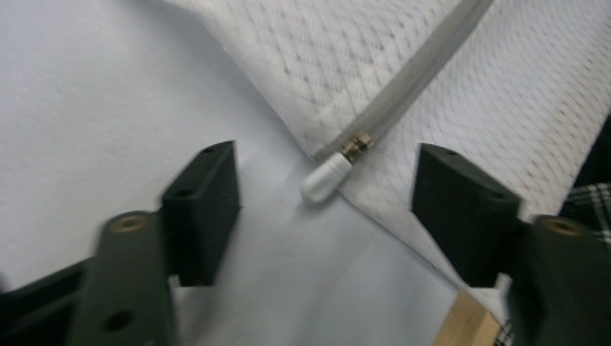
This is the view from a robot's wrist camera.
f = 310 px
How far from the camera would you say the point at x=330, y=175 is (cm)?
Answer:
10.4
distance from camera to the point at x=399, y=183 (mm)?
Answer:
114
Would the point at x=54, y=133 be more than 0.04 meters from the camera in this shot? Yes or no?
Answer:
Yes.
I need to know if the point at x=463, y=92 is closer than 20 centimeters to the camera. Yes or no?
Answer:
Yes.
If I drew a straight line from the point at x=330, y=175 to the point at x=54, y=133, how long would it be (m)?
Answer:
0.095
